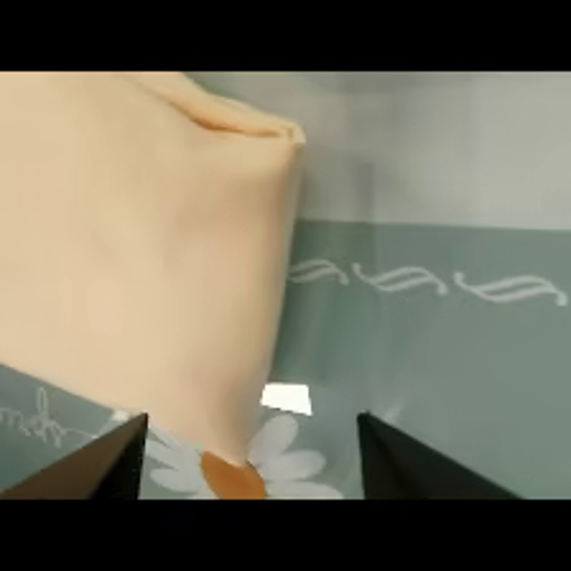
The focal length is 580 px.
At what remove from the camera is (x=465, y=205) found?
17.6 cm

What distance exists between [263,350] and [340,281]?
0.040 metres

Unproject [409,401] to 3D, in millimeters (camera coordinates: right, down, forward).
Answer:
(59, 31, 214)

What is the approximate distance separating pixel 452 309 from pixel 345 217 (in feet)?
0.153

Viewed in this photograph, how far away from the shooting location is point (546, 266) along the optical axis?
0.559 ft

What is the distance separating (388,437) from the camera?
0.566 ft

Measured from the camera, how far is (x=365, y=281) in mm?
204

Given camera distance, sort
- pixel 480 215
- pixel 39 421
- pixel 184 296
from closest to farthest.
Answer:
pixel 480 215
pixel 184 296
pixel 39 421

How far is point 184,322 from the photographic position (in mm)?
231

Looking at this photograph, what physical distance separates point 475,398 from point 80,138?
171mm

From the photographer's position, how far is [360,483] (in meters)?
0.248

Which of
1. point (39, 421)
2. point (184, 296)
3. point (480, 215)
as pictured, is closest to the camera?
point (480, 215)

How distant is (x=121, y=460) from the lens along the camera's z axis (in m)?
0.163

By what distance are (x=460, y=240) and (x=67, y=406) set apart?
0.825 feet

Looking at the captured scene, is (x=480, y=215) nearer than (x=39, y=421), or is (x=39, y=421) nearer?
(x=480, y=215)

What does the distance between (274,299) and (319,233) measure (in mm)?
29

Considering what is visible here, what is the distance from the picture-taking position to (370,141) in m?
0.184

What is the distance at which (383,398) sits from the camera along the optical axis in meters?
0.220

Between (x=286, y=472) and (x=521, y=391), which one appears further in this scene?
(x=286, y=472)

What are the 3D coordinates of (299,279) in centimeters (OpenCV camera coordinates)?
(1.9, -1.4, 21.9)

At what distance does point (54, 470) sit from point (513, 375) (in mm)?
142

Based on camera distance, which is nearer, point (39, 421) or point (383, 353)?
point (383, 353)

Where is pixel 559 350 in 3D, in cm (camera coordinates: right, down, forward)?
(9.4, 1.0, 17.8)
